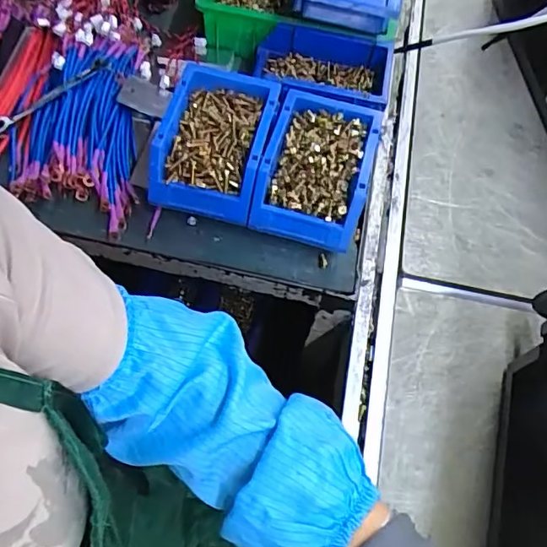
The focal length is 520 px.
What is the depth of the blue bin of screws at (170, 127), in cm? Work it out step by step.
Edges: (227, 70), (191, 213)
Physical size ≈ 15.7 cm
Apparent size = sqrt((227 - 191)^2 + (213 - 70)^2) = 147 px
Distance from the camera = focal length * physical size / apparent size = 520 * 15.7 / 147 = 55.5 cm
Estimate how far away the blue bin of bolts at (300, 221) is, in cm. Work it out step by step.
Edges: (334, 99), (299, 241)
Physical size ≈ 15.4 cm
Apparent size = sqrt((334 - 299)^2 + (241 - 99)^2) = 146 px
Distance from the camera = focal length * physical size / apparent size = 520 * 15.4 / 146 = 54.8 cm
